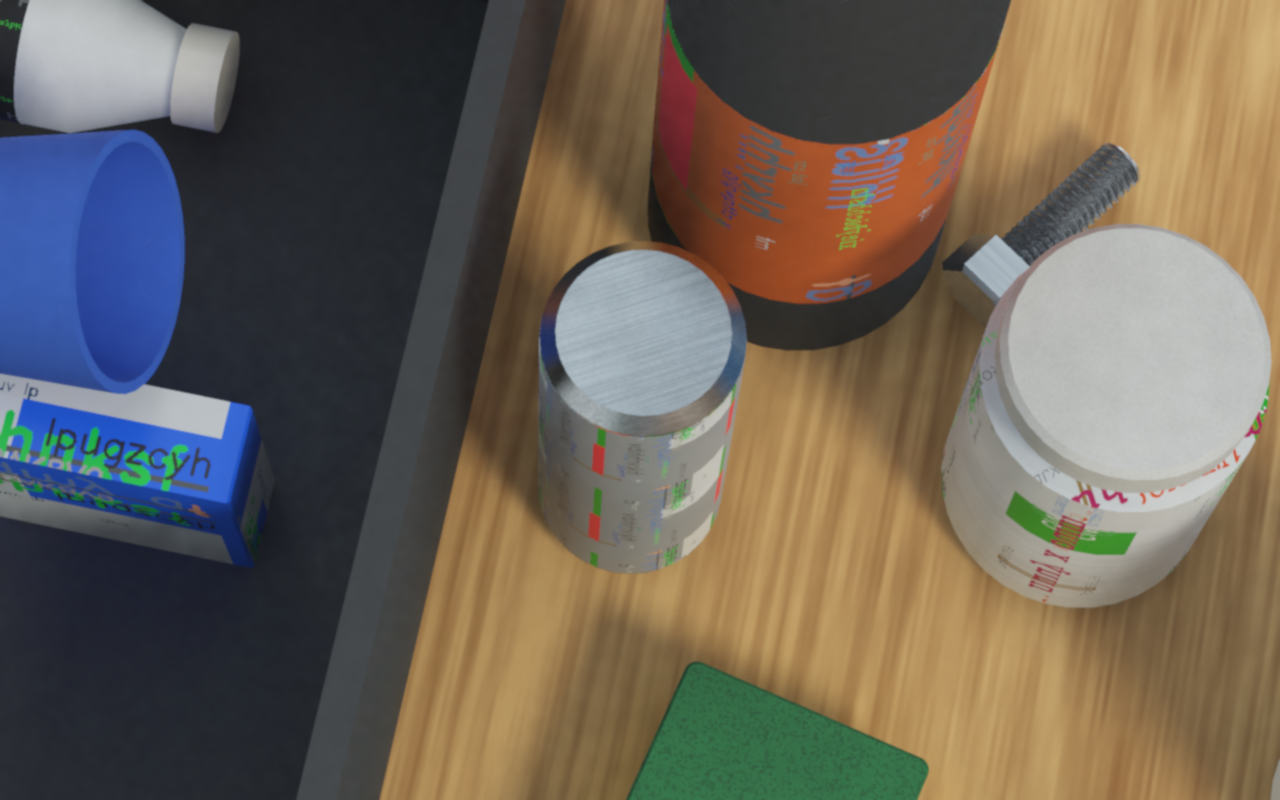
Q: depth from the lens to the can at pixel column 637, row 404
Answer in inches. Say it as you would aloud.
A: Thirty-six inches
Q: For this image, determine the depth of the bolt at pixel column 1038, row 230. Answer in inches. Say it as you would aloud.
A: Forty-one inches
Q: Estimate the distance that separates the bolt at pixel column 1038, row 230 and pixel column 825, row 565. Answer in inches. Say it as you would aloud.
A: Five inches
